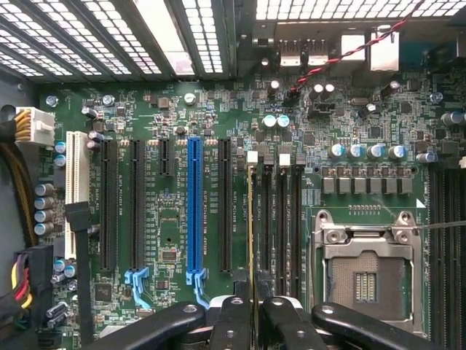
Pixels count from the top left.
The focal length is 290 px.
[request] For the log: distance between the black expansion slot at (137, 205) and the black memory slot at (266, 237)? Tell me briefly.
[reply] Close to 89 mm.
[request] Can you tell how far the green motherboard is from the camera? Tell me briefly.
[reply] The green motherboard sits about 196 mm away.
